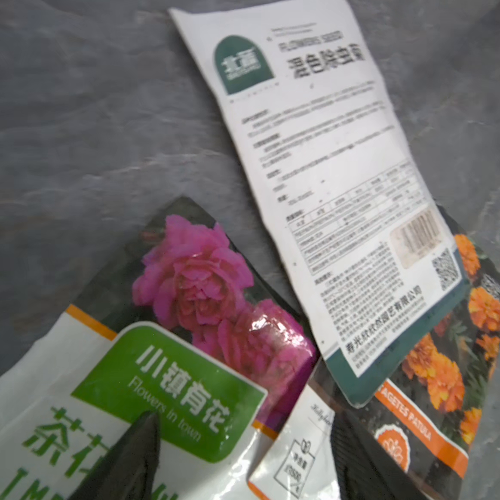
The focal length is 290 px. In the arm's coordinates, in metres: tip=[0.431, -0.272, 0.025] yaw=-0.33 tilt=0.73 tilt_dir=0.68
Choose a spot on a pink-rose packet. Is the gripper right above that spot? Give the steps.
Pink-rose packet: pixel (192, 286)
Where the gripper would land: (228, 405)
Gap right in the image ≈ -0.015 m
Gap up in the image ≈ 0.041 m
Image right, in the arm's axes = (cos(yaw), sin(yaw)) = (cos(-0.33), sin(-0.33)) = (0.946, -0.324)
Image up, in the arm's axes = (-sin(yaw), cos(yaw)) = (0.324, 0.946)
Move = gap right × image right + gap up × image up = -0.015 × (0.946, -0.324) + 0.041 × (0.324, 0.946) = (-0.001, 0.044) m
Target = tip + move = (0.431, -0.272) + (-0.001, 0.044) = (0.430, -0.228) m
Distance to move = √((-0.001)² + 0.044²) = 0.044 m
Lined up (within 0.02 m)? 0.044 ≥ 0.02, so no
